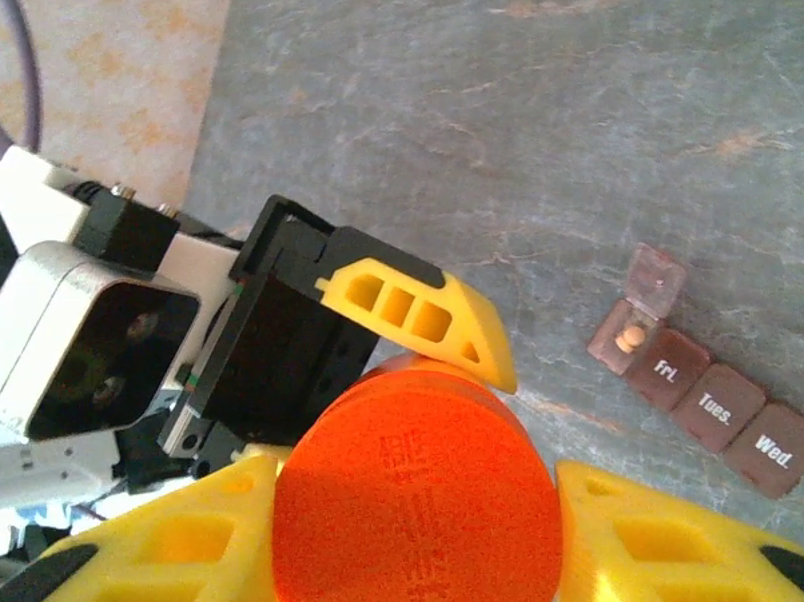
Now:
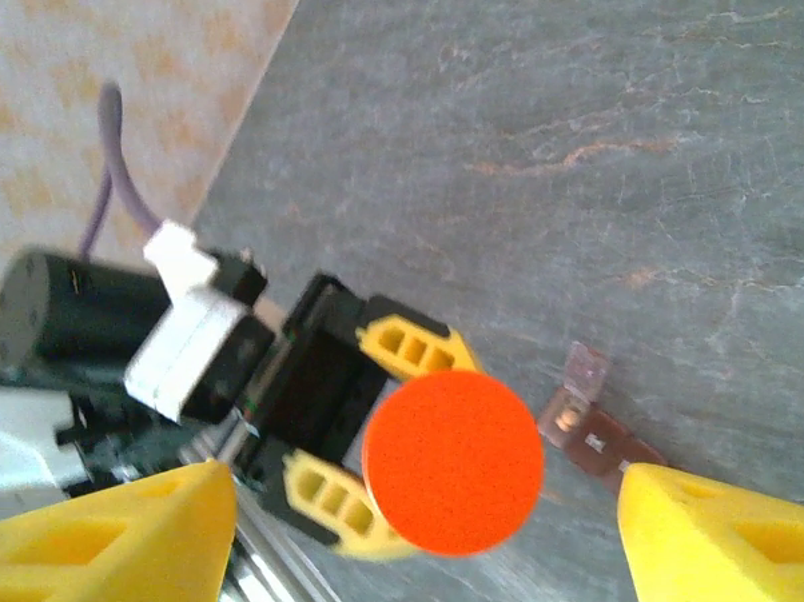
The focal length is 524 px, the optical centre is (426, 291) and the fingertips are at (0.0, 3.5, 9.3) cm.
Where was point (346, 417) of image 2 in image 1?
[331, 376]
